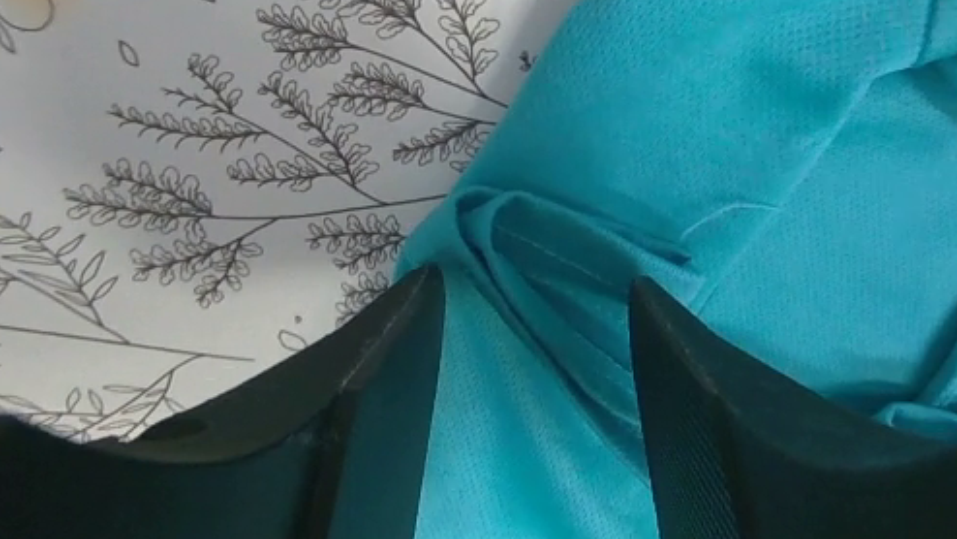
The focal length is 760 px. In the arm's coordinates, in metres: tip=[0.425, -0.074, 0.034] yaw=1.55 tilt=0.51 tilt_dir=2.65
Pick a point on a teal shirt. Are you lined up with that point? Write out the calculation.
Teal shirt: pixel (859, 103)
Spot straight below the gripper: (525, 281)
Error right in the image ≈ 0.073 m
Error up in the image ≈ 0.031 m
Image right, in the arm's axes = (cos(yaw), sin(yaw)) = (cos(1.55), sin(1.55)) = (0.021, 1.000)
Image up, in the arm's axes = (-sin(yaw), cos(yaw)) = (-1.000, 0.021)
Move = error right × image right + error up × image up = 0.073 × (0.021, 1.000) + 0.031 × (-1.000, 0.021) = (-0.029, 0.074) m
Target = tip + move = (0.425, -0.074) + (-0.029, 0.074) = (0.396, 0.000) m
Length of the move = √((-0.029)² + 0.074²) = 0.079 m
Lined up (within 0.02 m)? 0.079 ≥ 0.02, so no
